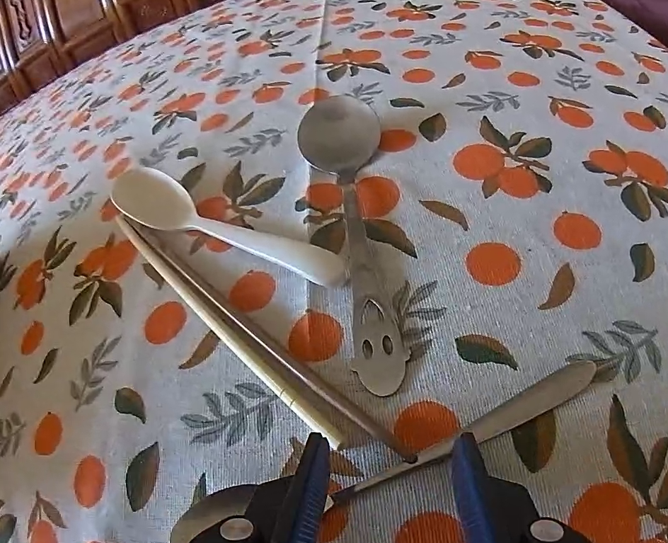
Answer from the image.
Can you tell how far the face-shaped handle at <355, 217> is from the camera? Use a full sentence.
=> As far as I can tell, the face-shaped handle at <355, 217> is 18.8 centimeters from the camera.
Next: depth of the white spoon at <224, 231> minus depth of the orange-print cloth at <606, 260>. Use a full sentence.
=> Depth-wise, the white spoon at <224, 231> exceeds the orange-print cloth at <606, 260> by 4.9 centimeters.
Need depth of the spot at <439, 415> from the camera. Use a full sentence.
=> The spot at <439, 415> is at a depth of 12.7 centimeters.
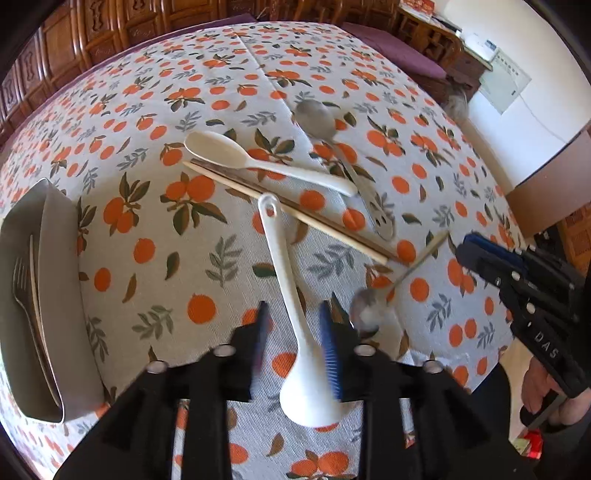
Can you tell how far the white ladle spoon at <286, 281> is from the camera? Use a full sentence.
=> As far as I can tell, the white ladle spoon at <286, 281> is 15.5 centimeters from the camera.
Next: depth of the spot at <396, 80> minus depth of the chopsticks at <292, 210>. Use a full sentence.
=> Depth-wise, the spot at <396, 80> exceeds the chopsticks at <292, 210> by 12.0 centimeters.
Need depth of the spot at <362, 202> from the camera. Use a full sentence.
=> The spot at <362, 202> is at a depth of 18.7 centimeters.
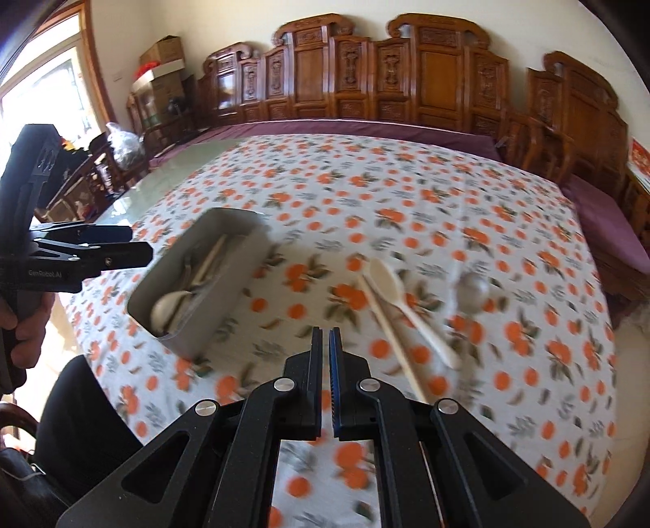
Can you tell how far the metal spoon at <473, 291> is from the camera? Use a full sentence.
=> As far as I can tell, the metal spoon at <473, 291> is 26.0 centimeters from the camera.
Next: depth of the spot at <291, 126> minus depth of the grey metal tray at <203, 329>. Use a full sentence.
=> Depth-wise, the spot at <291, 126> exceeds the grey metal tray at <203, 329> by 90.3 centimeters.
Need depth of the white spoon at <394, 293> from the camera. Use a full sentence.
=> The white spoon at <394, 293> is at a depth of 27.1 centimeters.
